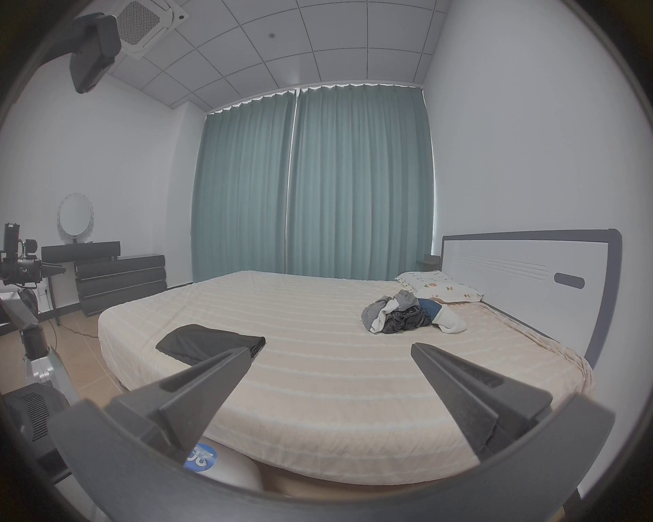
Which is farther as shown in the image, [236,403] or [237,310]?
[237,310]

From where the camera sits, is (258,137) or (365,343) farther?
(258,137)

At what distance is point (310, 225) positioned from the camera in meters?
2.019

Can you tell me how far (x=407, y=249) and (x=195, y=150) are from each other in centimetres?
338.4

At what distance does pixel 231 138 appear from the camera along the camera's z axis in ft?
6.777

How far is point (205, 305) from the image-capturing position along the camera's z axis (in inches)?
31.37

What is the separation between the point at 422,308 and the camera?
0.703 meters

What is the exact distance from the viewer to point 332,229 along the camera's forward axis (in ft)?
6.508

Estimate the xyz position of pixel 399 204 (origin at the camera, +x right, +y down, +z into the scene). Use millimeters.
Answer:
(812, -631, 1828)

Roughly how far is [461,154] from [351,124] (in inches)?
52.11

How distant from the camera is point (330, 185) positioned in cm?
192.8

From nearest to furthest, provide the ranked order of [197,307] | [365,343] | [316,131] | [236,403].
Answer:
[236,403], [365,343], [197,307], [316,131]

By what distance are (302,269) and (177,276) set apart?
1.898m

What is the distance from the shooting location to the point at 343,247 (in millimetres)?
1983

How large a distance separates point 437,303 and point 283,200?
1.903 metres

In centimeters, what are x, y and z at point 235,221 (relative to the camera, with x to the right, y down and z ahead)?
(-120.7, -52.5, 216.6)

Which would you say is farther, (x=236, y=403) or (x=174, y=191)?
(x=174, y=191)

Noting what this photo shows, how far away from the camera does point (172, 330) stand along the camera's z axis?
50.5 centimetres

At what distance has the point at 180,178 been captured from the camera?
1967 mm

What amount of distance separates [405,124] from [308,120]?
1197 mm

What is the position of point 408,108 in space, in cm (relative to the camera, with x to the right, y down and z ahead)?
(103.3, -189.5, 164.3)

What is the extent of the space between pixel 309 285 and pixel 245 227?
137.0cm

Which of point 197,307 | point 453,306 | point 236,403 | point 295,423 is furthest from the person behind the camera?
point 453,306
